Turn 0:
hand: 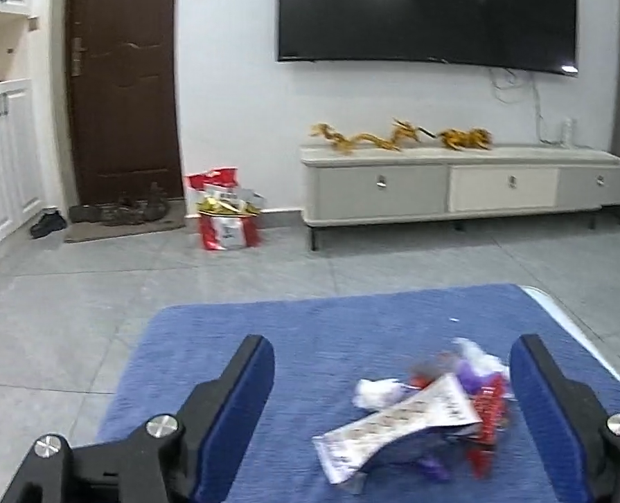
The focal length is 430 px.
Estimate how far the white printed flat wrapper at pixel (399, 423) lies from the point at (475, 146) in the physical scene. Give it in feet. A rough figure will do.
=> 6 feet
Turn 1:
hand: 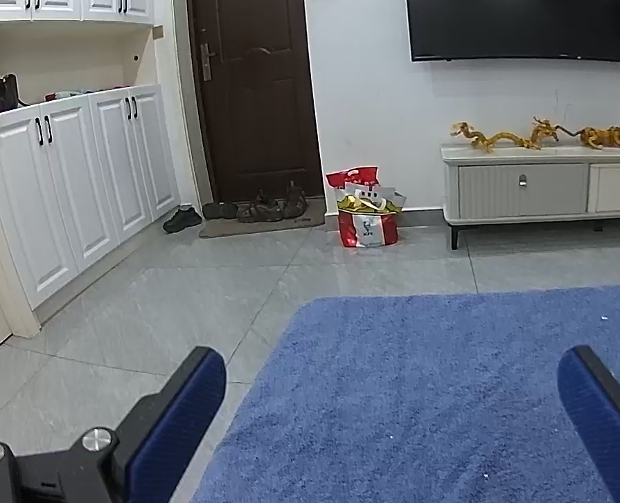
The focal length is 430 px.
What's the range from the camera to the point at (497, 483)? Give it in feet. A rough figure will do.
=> 1 foot
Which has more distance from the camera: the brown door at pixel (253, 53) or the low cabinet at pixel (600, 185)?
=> the brown door
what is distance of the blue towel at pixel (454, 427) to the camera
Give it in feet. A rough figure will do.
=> 1 foot
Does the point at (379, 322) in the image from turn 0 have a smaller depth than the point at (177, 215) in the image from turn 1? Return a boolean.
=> true
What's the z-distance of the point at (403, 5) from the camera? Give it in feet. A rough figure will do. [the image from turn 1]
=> 5 feet
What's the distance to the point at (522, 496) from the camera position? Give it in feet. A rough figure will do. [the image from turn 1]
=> 1 foot
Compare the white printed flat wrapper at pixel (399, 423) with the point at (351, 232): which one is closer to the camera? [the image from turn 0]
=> the white printed flat wrapper at pixel (399, 423)
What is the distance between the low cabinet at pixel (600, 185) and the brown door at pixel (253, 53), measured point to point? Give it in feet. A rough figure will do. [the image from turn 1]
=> 7 feet
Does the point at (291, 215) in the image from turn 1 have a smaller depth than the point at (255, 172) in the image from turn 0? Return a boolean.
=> false
